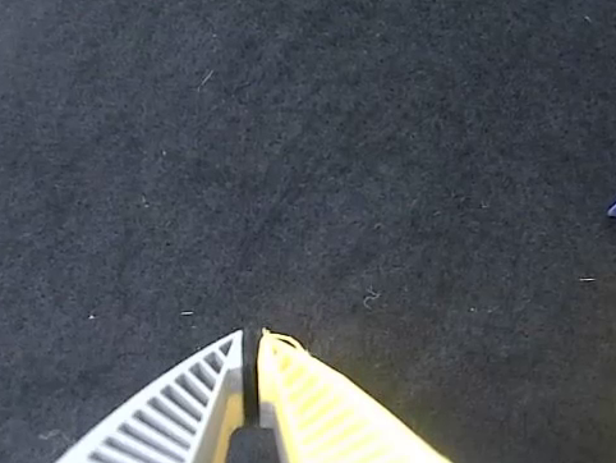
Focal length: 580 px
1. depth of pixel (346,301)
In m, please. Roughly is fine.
about 0.16 m
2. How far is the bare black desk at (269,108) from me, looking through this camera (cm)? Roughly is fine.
about 18 cm
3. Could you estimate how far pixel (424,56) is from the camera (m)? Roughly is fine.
about 0.19 m
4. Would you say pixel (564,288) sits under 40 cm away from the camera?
yes
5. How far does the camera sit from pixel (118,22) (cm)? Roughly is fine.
about 19 cm
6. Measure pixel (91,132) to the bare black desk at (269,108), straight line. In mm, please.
about 55 mm
